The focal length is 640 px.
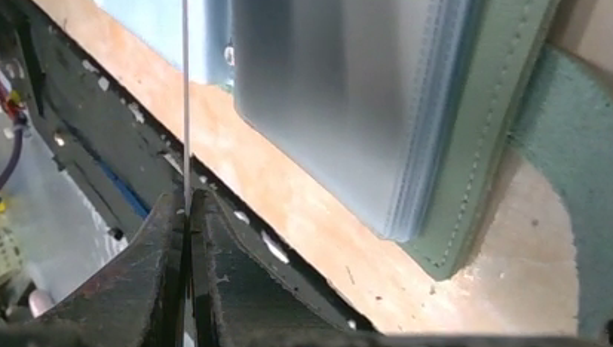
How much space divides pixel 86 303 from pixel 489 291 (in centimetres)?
9.0

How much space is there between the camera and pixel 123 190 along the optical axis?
0.316 meters

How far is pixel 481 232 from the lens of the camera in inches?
5.32

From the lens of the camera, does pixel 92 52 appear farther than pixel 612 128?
Yes

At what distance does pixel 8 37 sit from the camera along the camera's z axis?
0.370 meters

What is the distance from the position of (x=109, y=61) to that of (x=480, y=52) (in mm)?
202

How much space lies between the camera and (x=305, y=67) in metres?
0.140

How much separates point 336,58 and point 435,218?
3.8cm

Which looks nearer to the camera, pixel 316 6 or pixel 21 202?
pixel 316 6

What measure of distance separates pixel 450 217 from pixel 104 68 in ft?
0.655

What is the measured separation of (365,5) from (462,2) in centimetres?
2.1

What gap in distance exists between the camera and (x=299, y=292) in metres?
0.212

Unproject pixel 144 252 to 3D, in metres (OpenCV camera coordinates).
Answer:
(-0.026, 0.013, 0.101)

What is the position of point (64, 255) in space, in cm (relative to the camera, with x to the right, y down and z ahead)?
(-21.6, 7.4, 55.7)

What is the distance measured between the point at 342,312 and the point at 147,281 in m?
0.116

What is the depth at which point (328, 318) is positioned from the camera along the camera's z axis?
202mm

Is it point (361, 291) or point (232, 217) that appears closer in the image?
point (361, 291)

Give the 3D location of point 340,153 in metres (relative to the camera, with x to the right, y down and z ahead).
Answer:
(0.007, -0.005, 0.142)

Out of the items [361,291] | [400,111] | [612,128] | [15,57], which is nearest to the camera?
[612,128]

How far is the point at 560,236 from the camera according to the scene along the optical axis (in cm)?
12.1

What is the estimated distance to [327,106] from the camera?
0.455ft

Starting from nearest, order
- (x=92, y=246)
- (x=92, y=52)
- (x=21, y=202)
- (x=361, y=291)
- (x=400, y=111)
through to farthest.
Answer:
(x=400, y=111) → (x=361, y=291) → (x=92, y=52) → (x=92, y=246) → (x=21, y=202)

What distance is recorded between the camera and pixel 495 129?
112mm
